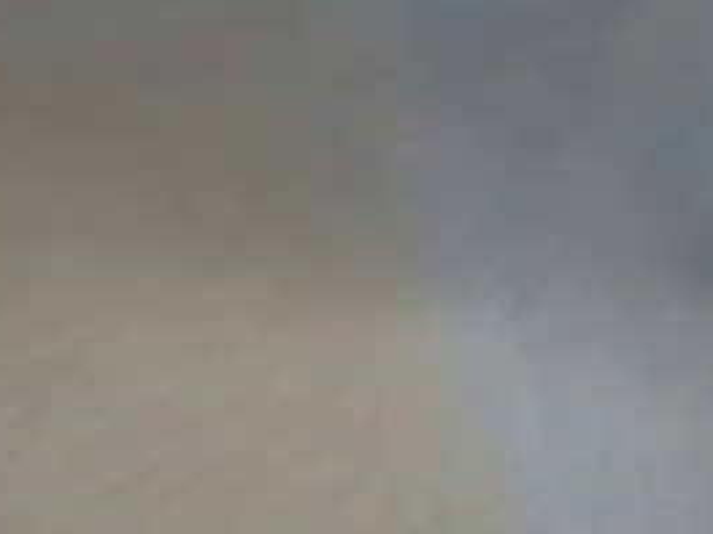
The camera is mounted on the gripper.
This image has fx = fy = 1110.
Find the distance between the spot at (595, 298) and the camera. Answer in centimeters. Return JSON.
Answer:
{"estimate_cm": 7.5}
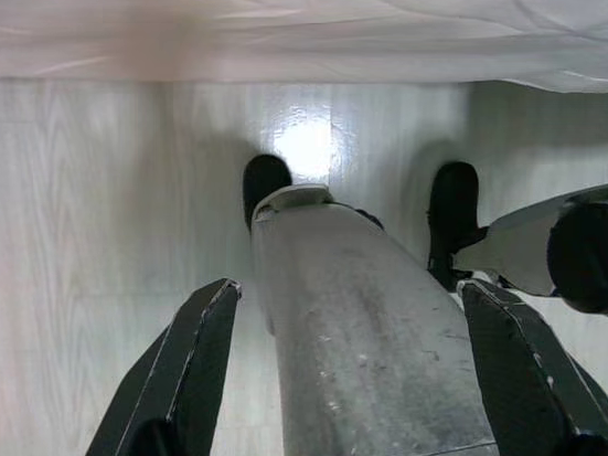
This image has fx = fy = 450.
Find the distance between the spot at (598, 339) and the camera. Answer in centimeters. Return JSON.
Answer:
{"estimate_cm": 73.7}
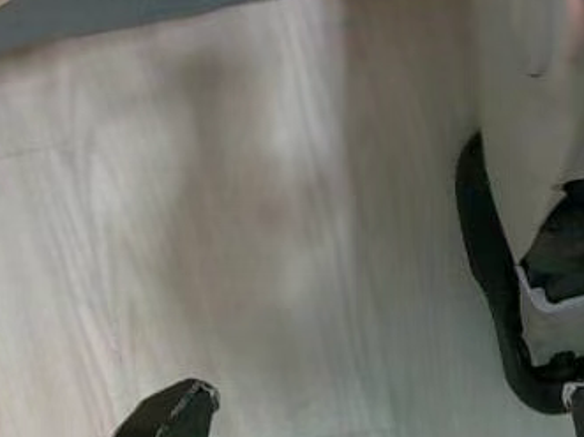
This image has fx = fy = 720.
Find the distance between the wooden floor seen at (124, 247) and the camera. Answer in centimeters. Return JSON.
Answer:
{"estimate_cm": 54.1}
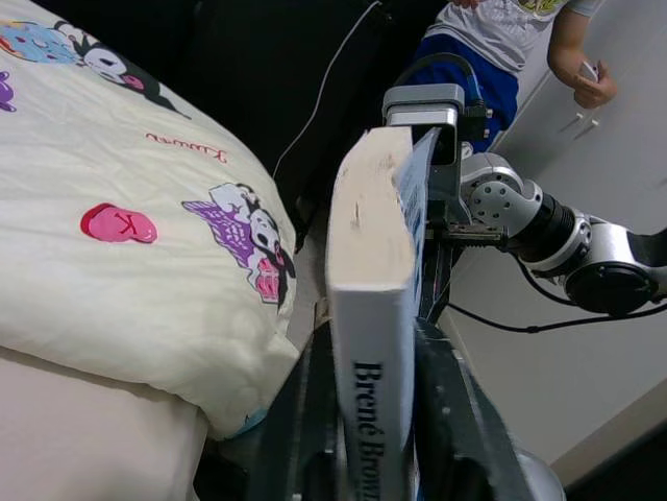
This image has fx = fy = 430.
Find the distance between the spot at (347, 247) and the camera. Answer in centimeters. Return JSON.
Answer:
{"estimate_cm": 6.7}
